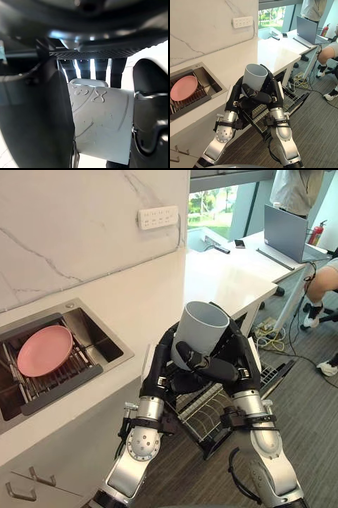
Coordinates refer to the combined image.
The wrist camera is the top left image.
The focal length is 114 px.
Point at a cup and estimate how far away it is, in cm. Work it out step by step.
Location: (98, 121)
Edges: (95, 157), (101, 86)
Apparent span = √((101 − 95)² + (157 − 86)²) = 71 px
True span ≈ 5.7 cm
Depth = focal length × true span / apparent span = 114 × 5.7 / 71 = 9.2 cm
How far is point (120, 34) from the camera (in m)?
0.05
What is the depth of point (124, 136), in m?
0.08
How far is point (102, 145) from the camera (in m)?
0.09
